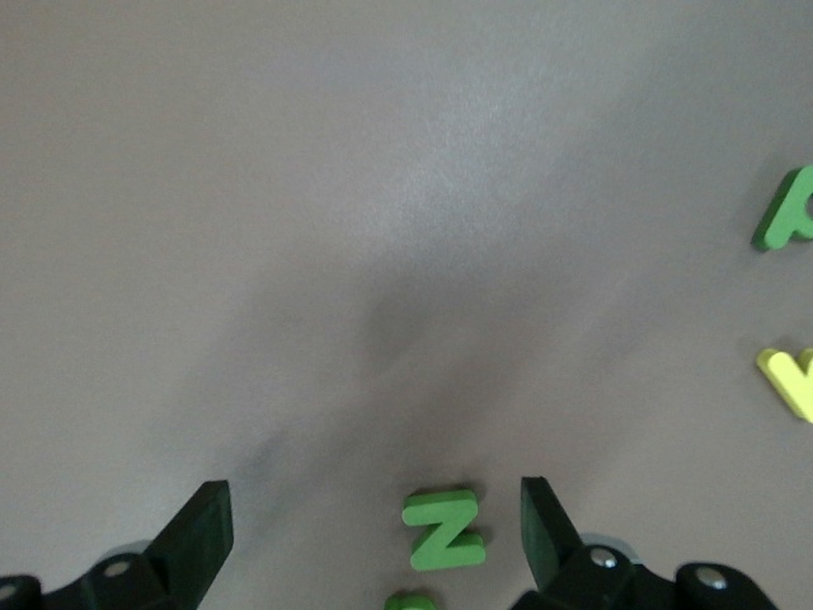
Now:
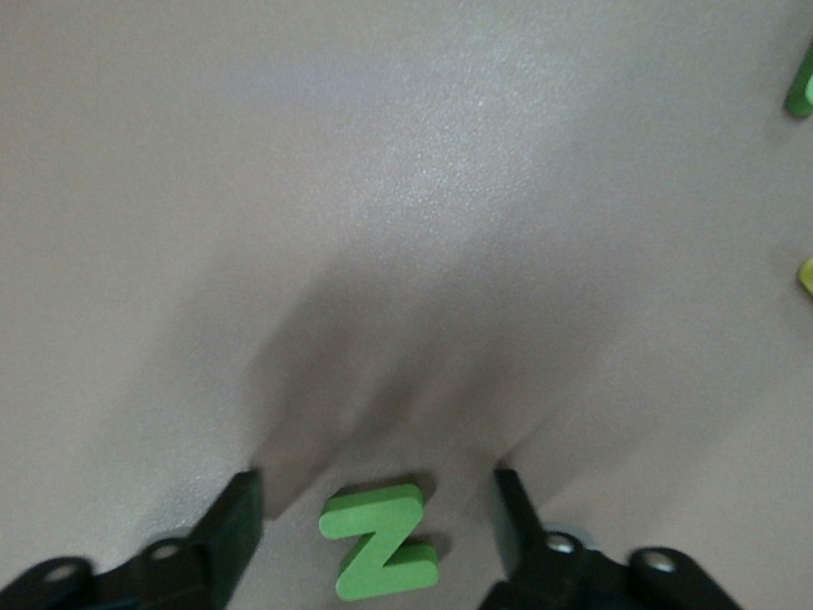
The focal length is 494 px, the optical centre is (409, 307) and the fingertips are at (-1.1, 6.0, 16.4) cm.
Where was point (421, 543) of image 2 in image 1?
[472, 532]
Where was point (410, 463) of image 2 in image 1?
[469, 473]
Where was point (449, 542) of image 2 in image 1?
[492, 532]
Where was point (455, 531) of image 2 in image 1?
[497, 525]
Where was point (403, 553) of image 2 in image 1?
[460, 539]
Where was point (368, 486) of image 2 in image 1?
[438, 488]
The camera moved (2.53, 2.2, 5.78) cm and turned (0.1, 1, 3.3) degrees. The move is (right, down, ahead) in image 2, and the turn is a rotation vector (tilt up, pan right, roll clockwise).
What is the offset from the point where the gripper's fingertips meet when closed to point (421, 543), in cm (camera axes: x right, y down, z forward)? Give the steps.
Match in image 1: (472, 532)
Lens distortion: small
Corrected for the turn = (472, 532) rotated by (-0.1, -1, -3.3) degrees = (476, 529)
Parallax in x = 476 − 421 = 55 px
Pixels from centre = 476 − 409 = 67 px
Depth = (focal length × move right − pixels from centre × move ahead) / parallax = (494 × 2.53 − 67 × 5.78) / 55 = (1249.82 − 387.26) / 55 = 862.56 / 55 = 15.7 cm
Right of the camera = (x − centre x) × depth / focal length = (421 − 409) × 15.7 / 494 = 0.4 cm
Down from the camera = (y − centre y) × depth / focal length = (543 − 307) × 15.7 / 494 = 7.5 cm
Offset = (right, down, depth) − fingertips = (0.4, 7.5, 15.7) − (-1.1, 6.0, 16.4) = (1.5, 1.5, -0.7) cm
If I closed now, would that point be between the fingertips? maybe
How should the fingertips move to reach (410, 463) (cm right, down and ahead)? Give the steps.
Match in image 1: (469, 473)
Lens distortion: small
Corrected for the turn = (469, 473) rotated by (-0.1, -1, -3.3) degrees = (470, 470)
Parallax in x = 470 − 410 = 60 px
Pixels from centre = 470 − 409 = 61 px
Depth = (focal length × move right − pixels from centre × move ahead) / parallax = (494 × 2.53 − 61 × 5.78) / 60 = (1249.82 − 352.58) / 60 = 897.24 / 60 = 15.0 cm
Right of the camera = (x − centre x) × depth / focal length = (410 − 409) × 15.0 / 494 = 0.0 cm
Down from the camera = (y − centre y) × depth / focal length = (463 − 307) × 15.0 / 494 = 4.7 cm
Offset = (right, down, depth) − fingertips = (0.0, 4.7, 15.0) − (-1.1, 6.0, 16.4) = (1.1, -1.3, -1.4) cm
If I closed now, would that point be between the fingertips? maybe
